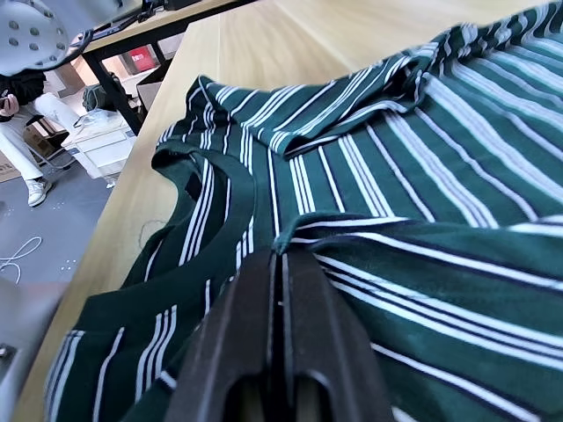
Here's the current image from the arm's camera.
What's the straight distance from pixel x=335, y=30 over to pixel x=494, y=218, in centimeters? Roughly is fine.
About 36 centimeters.

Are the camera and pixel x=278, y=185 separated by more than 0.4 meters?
No

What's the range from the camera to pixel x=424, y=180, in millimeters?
It's about 146 millimeters away.

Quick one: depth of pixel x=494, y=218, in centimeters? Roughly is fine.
I'd say 12 centimeters.

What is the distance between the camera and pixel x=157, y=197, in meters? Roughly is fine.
It's roughly 0.20 meters from the lens.

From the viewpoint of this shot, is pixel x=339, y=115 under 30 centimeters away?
Yes

